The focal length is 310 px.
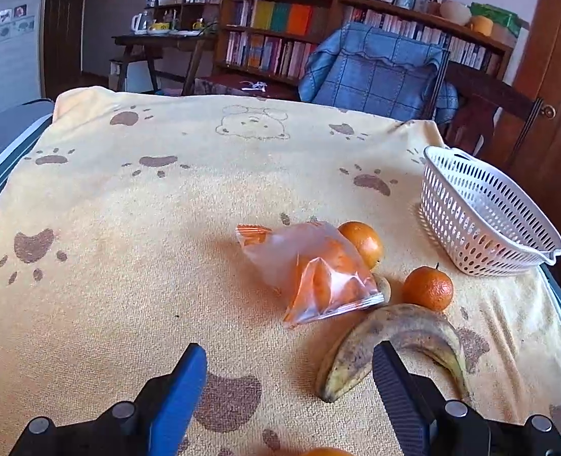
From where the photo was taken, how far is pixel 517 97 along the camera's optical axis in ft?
2.618

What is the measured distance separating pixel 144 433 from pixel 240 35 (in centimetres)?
209.3

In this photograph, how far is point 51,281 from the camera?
184 millimetres

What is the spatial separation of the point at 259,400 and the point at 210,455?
0.043m

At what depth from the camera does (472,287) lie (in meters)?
0.260

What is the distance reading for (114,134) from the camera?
14.14 inches

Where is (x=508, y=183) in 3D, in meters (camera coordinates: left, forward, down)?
(-0.296, 0.329, -0.068)

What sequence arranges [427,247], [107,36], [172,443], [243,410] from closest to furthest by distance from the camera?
[172,443] < [243,410] < [427,247] < [107,36]

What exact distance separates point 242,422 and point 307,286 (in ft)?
0.284

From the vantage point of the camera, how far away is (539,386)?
178 mm

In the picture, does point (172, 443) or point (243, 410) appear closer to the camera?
point (172, 443)

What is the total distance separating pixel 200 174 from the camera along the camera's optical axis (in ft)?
0.992

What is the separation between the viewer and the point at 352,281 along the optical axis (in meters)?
0.186

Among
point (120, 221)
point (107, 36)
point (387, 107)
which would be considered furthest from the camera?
point (107, 36)

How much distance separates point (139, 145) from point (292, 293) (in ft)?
0.912

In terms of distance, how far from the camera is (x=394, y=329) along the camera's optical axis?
179mm

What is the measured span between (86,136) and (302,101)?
3.659ft

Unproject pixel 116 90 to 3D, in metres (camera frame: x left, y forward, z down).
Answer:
(1.619, 2.601, -1.414)

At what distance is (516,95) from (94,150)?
1209 mm

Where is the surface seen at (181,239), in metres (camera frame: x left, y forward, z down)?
(0.078, 0.239, 0.008)

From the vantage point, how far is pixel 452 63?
90.8 cm

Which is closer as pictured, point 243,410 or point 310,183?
point 243,410
